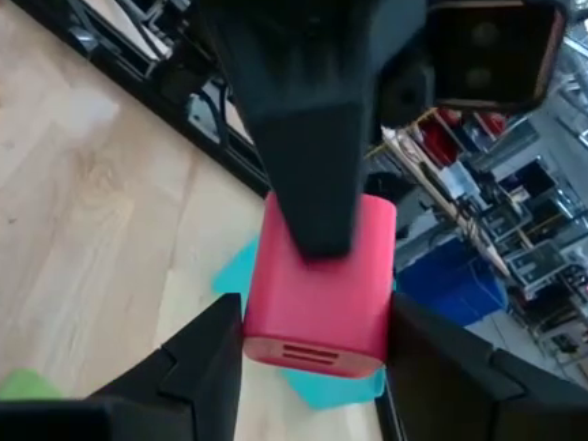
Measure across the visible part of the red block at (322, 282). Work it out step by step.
Real span ≈ 3.1 cm
Endpoints: (253, 276), (392, 289)
Span in pixels = √((392 − 253)² + (289 − 276)²) = 140 px
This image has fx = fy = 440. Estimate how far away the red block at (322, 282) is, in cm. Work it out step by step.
Depth = focal length × real span / span in pixels = 440 × 3.1 / 140 = 9.7 cm
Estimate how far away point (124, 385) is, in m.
0.062
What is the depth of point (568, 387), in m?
0.061
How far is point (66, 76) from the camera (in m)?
0.419
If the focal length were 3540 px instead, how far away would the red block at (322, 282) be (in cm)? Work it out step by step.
Depth = focal length × real span / span in pixels = 3540 × 3.1 / 140 = 78.4 cm
